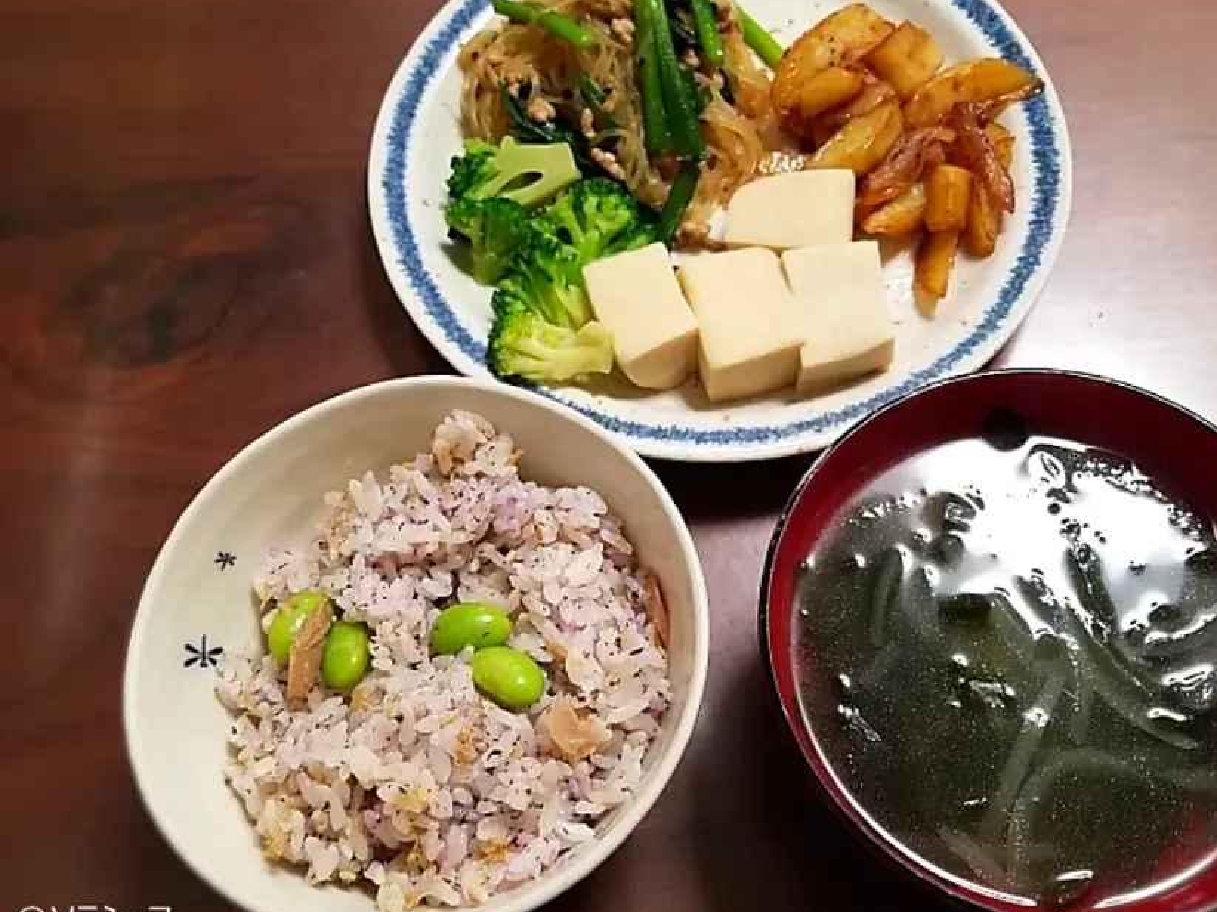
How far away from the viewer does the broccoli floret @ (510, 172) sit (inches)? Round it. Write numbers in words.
nineteen inches
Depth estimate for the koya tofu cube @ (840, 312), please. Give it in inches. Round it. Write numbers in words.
eighteen inches
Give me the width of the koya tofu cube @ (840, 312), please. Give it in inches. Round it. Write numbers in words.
one inch
